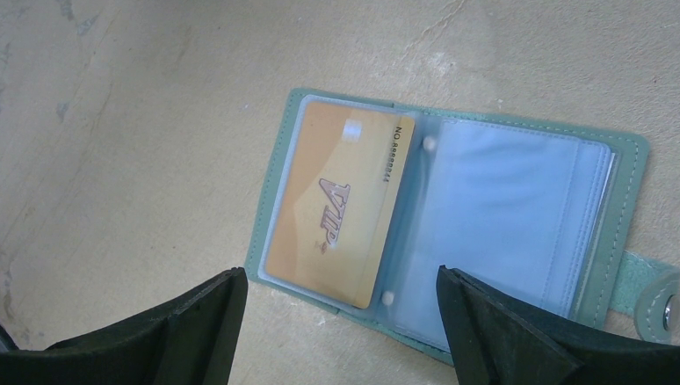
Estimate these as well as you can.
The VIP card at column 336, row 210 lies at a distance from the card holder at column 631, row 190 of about 5 inches.
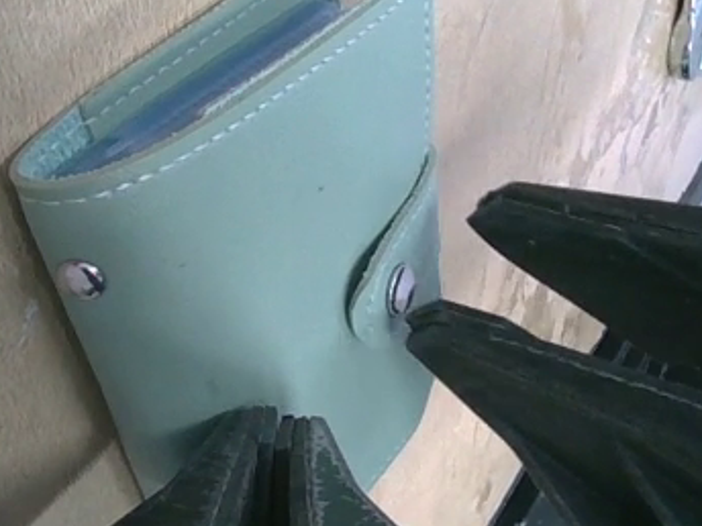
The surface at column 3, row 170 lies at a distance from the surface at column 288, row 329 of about 2 inches.
